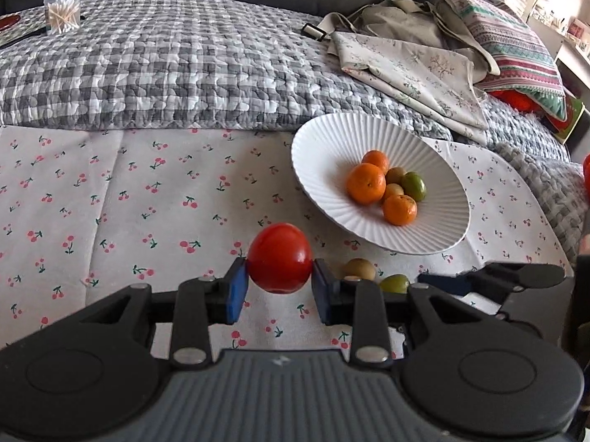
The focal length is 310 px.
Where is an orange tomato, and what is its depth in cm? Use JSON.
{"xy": [366, 182], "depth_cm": 30.8}
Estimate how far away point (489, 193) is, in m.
0.40
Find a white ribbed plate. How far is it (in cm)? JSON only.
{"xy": [331, 142], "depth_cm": 36.2}
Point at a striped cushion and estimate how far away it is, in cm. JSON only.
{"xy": [530, 71], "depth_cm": 51.3}
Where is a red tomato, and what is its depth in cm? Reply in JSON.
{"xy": [278, 264], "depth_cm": 14.0}
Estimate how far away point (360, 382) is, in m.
0.05
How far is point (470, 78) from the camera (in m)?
0.53
